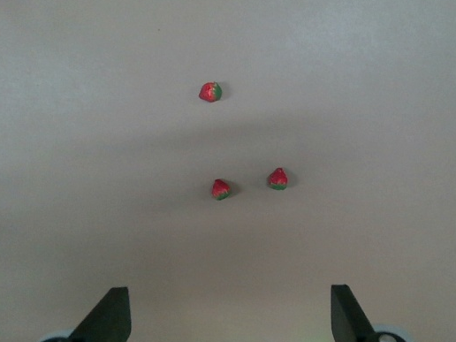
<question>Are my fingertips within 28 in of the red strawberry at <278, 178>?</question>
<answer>Yes</answer>
